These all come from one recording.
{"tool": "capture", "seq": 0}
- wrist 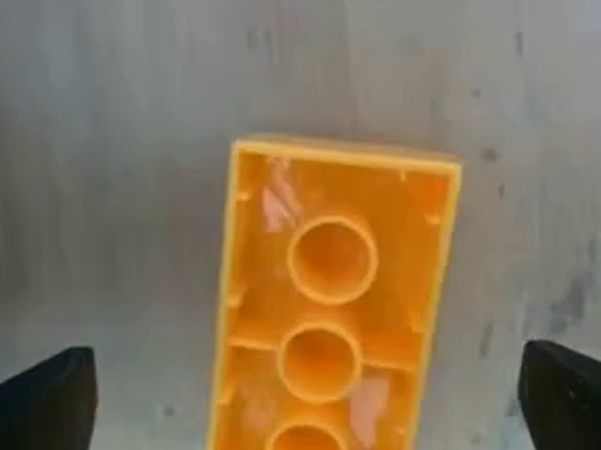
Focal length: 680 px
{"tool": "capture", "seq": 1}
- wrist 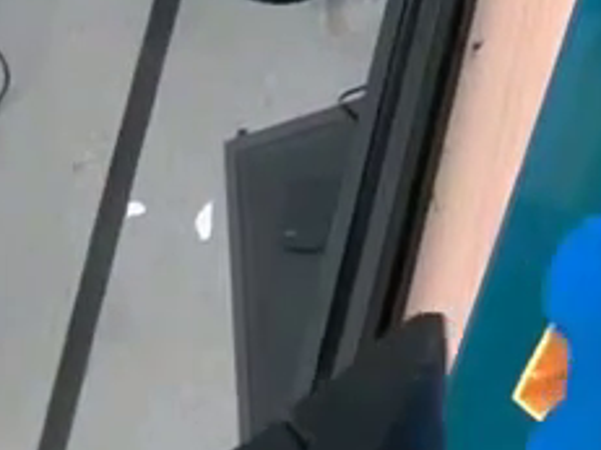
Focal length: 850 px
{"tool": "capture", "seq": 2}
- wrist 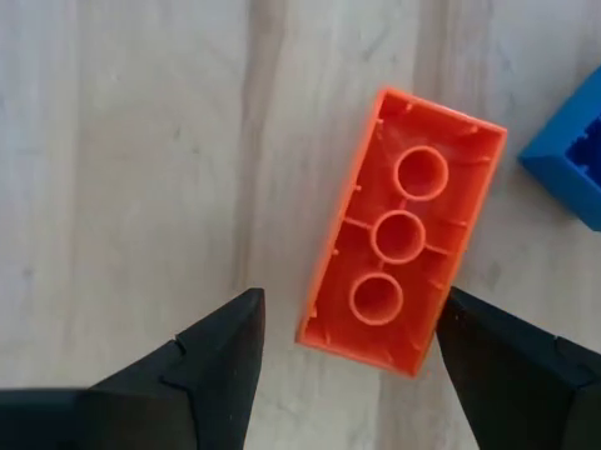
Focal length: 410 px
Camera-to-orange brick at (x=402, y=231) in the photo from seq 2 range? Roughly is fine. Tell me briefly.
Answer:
That's 10cm.
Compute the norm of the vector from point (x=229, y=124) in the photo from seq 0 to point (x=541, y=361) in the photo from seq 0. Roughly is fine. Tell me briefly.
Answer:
Looks like 6cm.
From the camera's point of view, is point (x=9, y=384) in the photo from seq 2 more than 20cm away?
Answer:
no
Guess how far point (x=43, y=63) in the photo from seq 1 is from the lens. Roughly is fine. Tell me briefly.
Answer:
188cm, roughly.
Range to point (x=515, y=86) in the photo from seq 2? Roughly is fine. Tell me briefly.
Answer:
11cm or so.
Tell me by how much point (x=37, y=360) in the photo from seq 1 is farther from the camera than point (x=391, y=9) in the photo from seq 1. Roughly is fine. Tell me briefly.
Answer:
My estimate is 148cm.
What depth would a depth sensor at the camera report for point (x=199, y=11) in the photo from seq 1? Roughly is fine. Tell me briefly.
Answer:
162cm, roughly.
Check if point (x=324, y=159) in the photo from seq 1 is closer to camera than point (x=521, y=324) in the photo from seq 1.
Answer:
no
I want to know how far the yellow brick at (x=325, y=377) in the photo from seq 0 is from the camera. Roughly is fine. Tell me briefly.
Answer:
Its depth is about 10cm.
